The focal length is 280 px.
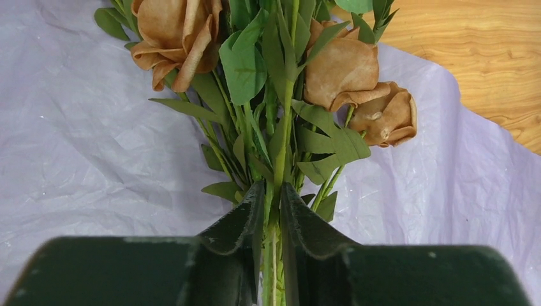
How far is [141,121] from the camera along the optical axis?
16.5 cm

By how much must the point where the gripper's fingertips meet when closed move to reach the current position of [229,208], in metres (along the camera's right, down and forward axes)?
(-0.029, 0.018, 0.036)

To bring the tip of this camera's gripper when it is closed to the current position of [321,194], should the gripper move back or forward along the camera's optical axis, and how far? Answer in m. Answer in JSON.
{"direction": "forward", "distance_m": 0.021}

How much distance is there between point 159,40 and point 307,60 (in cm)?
6.3

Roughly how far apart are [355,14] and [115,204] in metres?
0.176

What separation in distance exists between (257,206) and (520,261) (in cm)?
33.7

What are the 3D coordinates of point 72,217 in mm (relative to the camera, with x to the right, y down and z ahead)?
(-116, 35, 155)

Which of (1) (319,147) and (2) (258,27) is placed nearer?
(2) (258,27)

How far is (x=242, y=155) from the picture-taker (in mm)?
153

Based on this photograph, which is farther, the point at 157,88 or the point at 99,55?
the point at 99,55

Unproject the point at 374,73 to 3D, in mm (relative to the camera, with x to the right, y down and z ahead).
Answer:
(44, -37, 122)

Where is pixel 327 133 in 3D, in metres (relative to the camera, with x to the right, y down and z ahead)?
(0.026, -0.011, 0.139)

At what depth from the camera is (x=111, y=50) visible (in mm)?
156

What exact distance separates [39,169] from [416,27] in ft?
0.939

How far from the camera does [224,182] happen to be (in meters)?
0.168

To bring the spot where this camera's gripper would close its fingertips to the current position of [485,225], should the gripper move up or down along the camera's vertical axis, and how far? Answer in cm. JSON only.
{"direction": "down", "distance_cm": 5.1}

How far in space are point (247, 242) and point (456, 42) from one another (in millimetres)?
277

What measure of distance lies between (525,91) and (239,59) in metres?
0.326

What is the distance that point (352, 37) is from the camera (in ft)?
0.405

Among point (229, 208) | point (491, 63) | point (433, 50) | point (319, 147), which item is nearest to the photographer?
point (319, 147)

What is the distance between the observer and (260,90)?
14.0 centimetres

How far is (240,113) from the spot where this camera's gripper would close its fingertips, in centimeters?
4.3

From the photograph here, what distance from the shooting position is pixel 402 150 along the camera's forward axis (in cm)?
22.0

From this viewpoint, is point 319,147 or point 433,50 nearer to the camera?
point 319,147

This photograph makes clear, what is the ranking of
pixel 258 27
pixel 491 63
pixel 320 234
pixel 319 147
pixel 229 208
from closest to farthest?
1. pixel 320 234
2. pixel 258 27
3. pixel 319 147
4. pixel 229 208
5. pixel 491 63

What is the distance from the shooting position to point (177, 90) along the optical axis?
0.116 meters

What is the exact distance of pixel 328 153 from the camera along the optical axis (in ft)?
0.478
